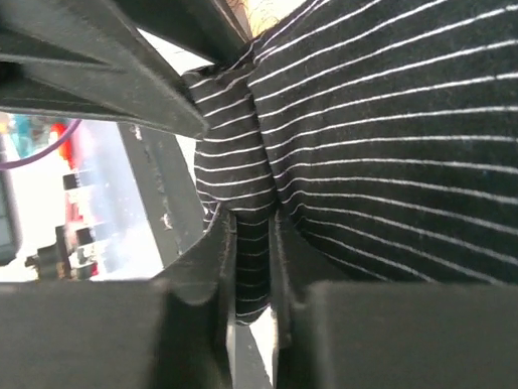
If I wanted my jaws lined up with the striped cloth at (406,113), how far would I slide sideways, in inches?

1.4 inches to the right

